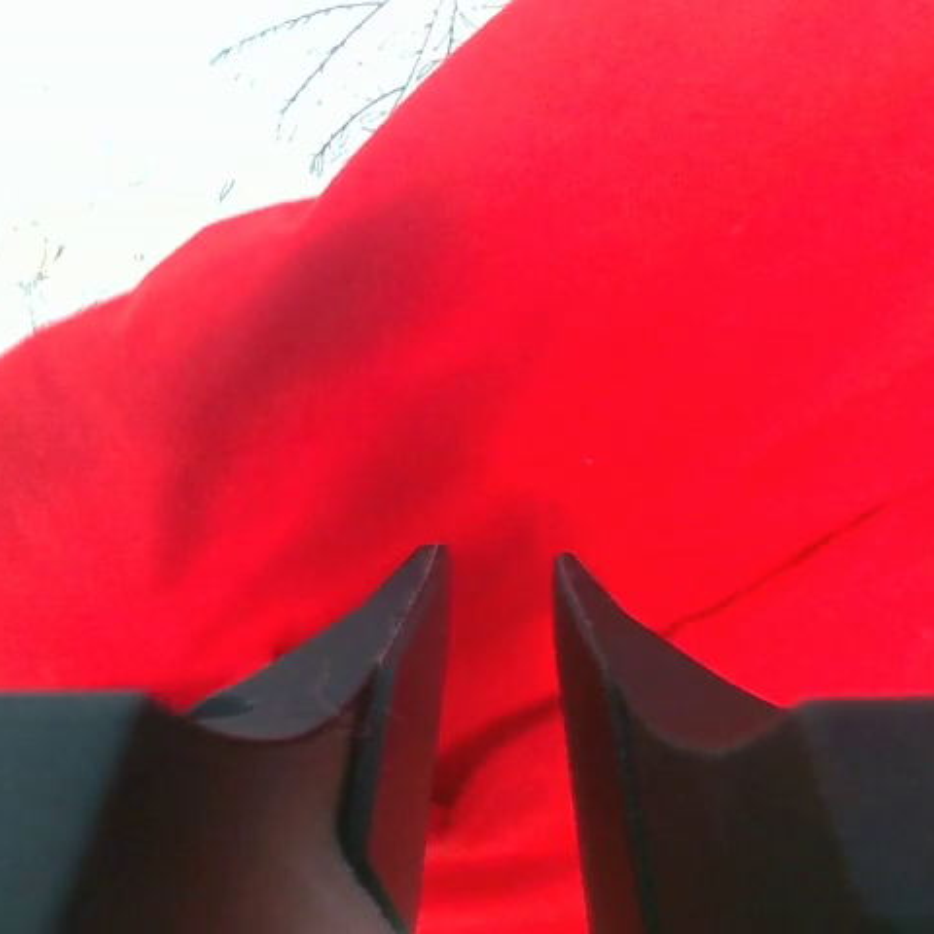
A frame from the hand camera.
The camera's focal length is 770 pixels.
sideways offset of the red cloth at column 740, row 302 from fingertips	Right: 4.8 cm
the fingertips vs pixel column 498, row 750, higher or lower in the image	Higher
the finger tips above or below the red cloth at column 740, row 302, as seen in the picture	Below
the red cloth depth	14.9 cm
